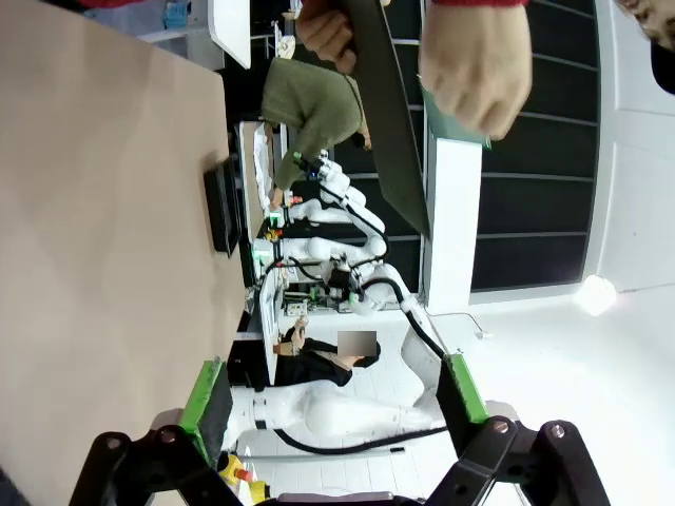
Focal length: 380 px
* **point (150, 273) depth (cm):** 42.0
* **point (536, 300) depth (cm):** 536.9
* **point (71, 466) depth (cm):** 21.0
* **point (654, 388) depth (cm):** 321.9
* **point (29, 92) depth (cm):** 18.4
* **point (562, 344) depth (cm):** 432.3
